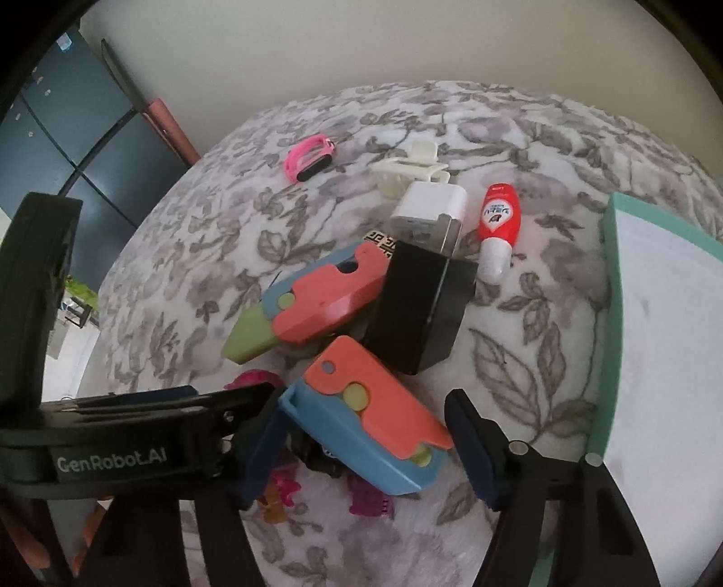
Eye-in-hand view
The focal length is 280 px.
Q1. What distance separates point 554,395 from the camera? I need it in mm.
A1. 111

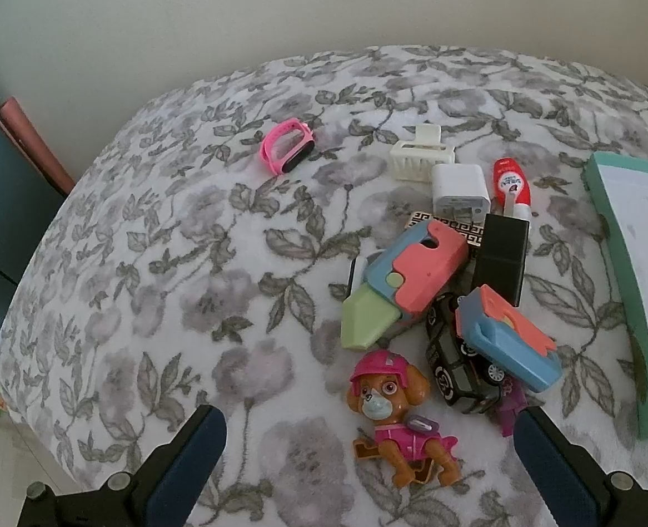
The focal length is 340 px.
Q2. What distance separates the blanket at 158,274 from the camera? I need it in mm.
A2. 318

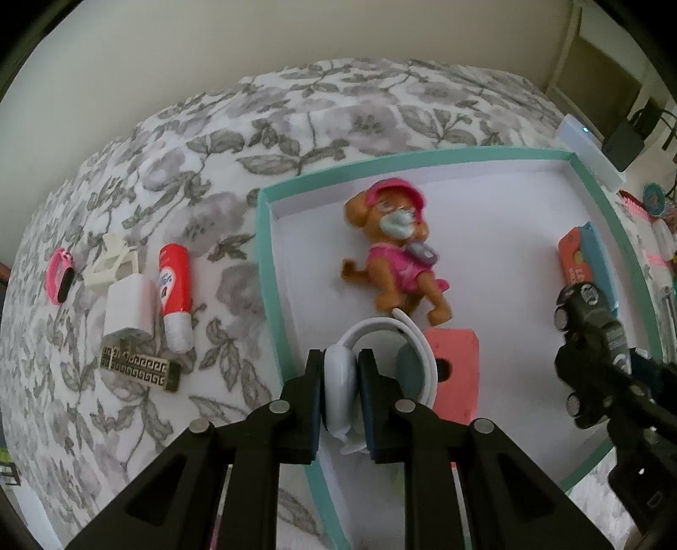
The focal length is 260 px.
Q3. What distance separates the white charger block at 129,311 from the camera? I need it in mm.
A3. 131

